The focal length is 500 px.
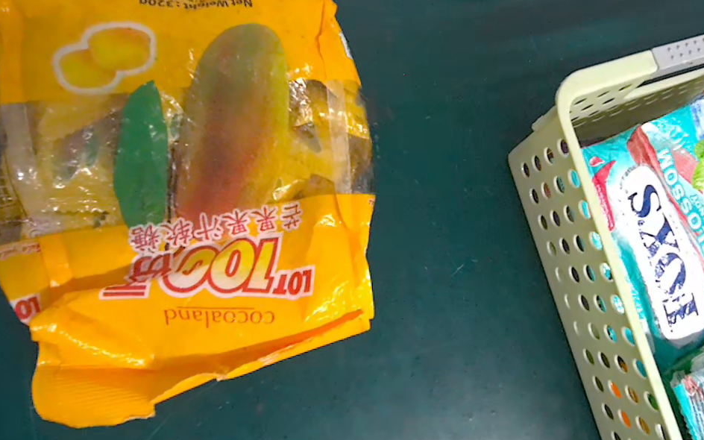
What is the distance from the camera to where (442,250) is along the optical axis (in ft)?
0.914

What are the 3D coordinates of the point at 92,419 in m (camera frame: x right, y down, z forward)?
(-0.092, 0.069, 0.217)

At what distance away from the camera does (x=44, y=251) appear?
225 millimetres

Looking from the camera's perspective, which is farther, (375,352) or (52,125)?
(375,352)

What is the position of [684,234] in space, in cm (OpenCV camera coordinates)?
(17.5, 0.7, 23.3)

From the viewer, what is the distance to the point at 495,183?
287mm

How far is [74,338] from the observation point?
216 mm

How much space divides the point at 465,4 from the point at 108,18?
0.623 feet

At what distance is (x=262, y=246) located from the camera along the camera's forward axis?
0.228 metres

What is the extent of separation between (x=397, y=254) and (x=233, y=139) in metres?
0.102

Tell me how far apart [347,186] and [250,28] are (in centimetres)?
7.2

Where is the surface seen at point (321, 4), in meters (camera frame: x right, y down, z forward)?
(-0.012, -0.091, 0.230)

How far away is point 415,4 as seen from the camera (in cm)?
29.7

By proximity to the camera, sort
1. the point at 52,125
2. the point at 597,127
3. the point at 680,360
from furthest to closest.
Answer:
the point at 597,127 → the point at 680,360 → the point at 52,125

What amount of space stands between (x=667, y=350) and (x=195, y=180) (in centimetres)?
24.6

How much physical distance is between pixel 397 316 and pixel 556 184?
0.106m

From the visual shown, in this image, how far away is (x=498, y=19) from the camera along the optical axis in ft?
0.988

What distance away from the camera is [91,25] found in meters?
0.210

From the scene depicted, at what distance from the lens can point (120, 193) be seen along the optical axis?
22.4 cm

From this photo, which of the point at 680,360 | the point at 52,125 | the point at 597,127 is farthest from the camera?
the point at 597,127

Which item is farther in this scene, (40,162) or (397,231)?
(397,231)

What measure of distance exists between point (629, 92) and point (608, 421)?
0.170 meters

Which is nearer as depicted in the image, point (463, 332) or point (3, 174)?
point (3, 174)
